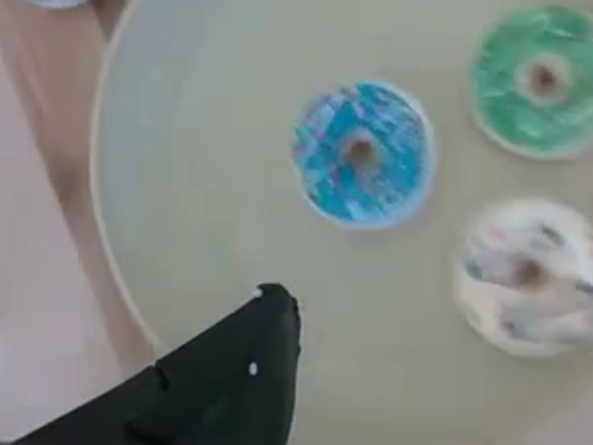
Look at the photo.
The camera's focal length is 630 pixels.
small tan plate pixel ... (214, 61)
